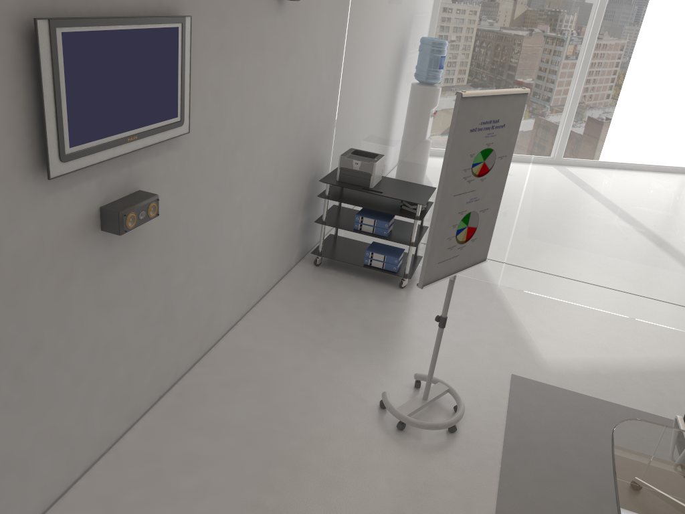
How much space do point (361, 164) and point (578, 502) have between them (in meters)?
3.14

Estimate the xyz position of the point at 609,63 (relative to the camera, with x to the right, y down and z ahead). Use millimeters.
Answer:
(2176, -1577, 4830)

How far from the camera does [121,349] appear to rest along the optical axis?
3176 mm

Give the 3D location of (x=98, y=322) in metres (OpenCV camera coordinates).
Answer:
(-1.20, 0.32, 2.93)

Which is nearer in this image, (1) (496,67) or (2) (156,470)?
(2) (156,470)

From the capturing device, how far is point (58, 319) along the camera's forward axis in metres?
2.64

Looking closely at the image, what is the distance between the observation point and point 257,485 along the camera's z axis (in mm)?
3192

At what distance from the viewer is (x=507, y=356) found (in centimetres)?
467

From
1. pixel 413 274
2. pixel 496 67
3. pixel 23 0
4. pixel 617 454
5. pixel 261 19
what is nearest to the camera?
pixel 23 0

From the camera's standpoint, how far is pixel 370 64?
544cm

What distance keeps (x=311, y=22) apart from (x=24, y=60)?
284cm

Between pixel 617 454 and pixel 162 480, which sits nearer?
pixel 617 454

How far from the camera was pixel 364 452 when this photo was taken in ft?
11.5

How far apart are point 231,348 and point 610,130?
359 cm

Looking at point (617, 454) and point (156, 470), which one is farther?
point (156, 470)

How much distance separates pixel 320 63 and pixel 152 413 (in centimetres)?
310

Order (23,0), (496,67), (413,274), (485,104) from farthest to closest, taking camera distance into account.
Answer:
(413,274), (496,67), (485,104), (23,0)

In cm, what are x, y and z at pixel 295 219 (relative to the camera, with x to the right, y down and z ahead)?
(-43, -34, 535)

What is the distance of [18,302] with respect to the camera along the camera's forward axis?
238 centimetres

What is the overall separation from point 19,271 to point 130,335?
0.97m

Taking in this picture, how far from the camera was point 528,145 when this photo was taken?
526cm

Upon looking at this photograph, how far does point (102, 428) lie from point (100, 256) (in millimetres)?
1005

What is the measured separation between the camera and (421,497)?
3259 mm
